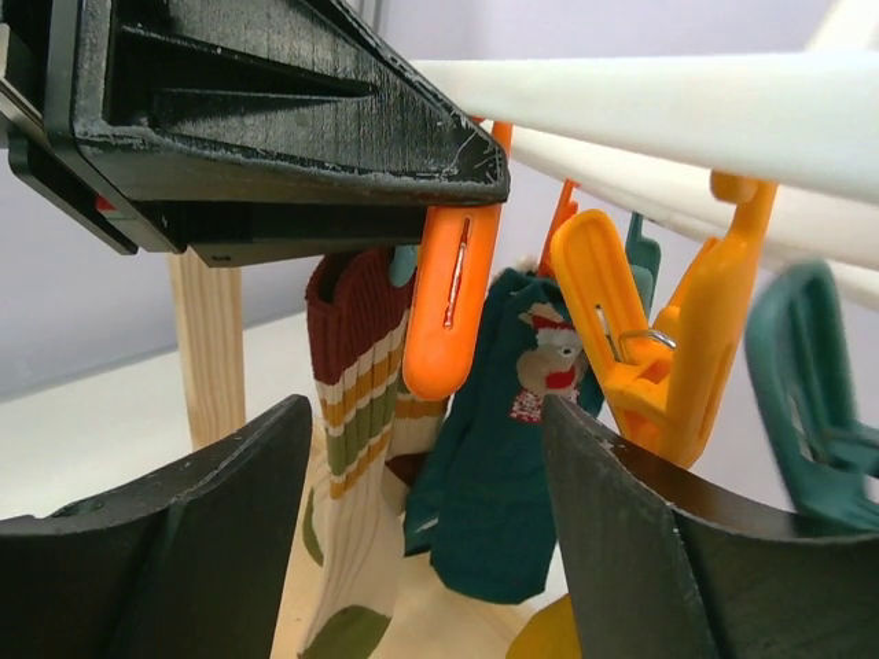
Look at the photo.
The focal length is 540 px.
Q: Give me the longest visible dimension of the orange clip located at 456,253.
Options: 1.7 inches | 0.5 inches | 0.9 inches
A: 1.7 inches
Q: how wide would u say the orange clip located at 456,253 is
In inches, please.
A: 0.6 inches
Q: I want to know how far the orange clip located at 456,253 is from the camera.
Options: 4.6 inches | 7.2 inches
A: 4.6 inches
